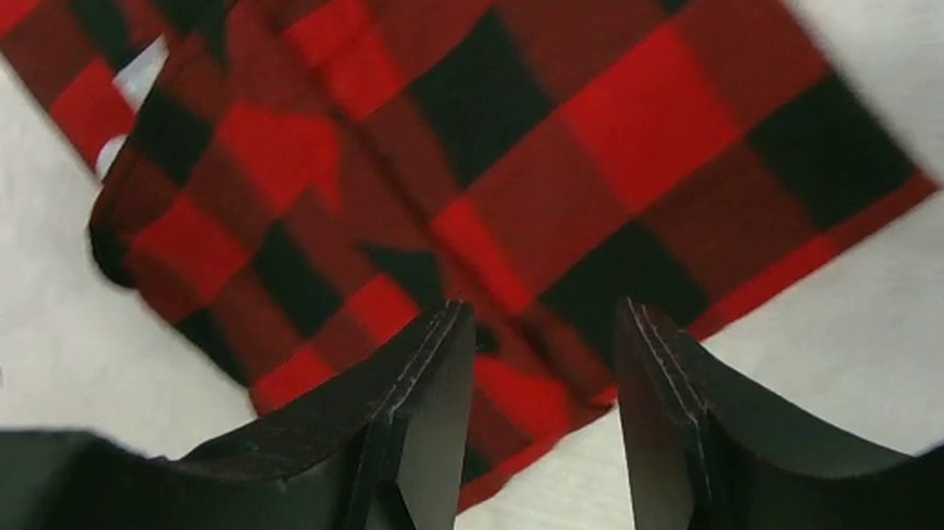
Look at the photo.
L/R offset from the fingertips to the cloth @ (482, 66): 0.018 m to the left.
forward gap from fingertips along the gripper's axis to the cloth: 0.110 m.
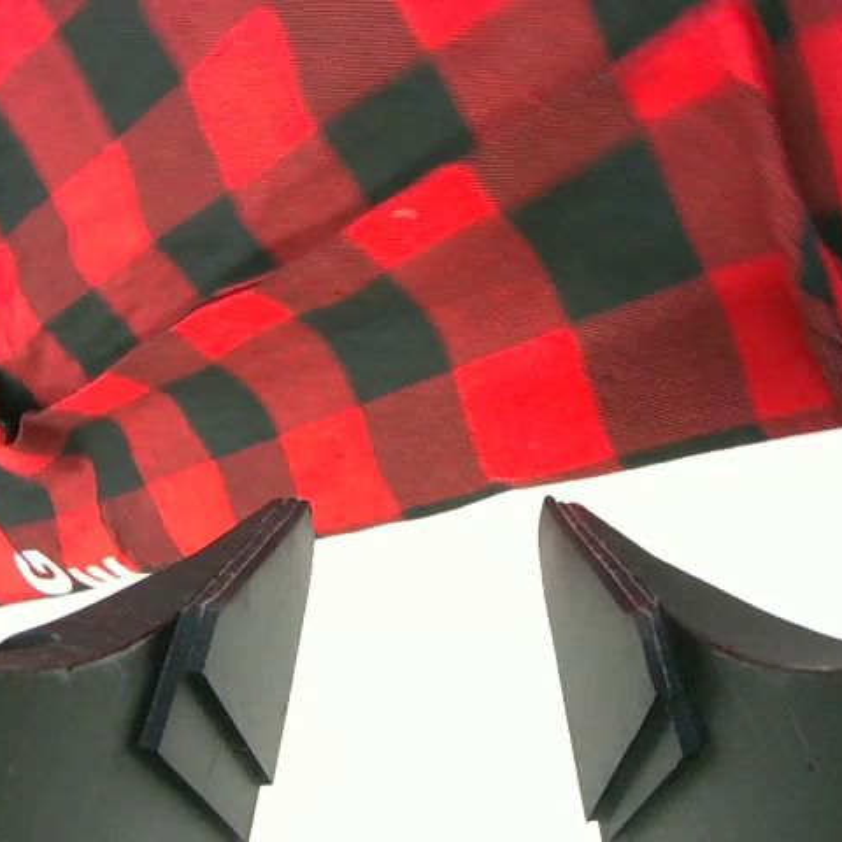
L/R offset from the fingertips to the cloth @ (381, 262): 0.010 m to the left.
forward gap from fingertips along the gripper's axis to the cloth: 0.082 m.
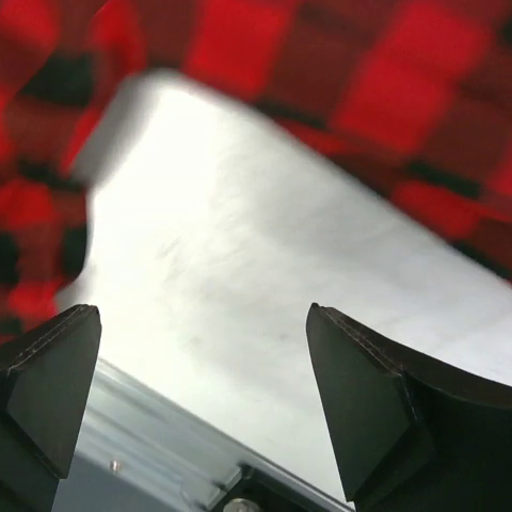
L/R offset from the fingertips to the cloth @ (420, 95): 0.101 m to the right.
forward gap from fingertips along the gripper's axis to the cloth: 0.094 m.
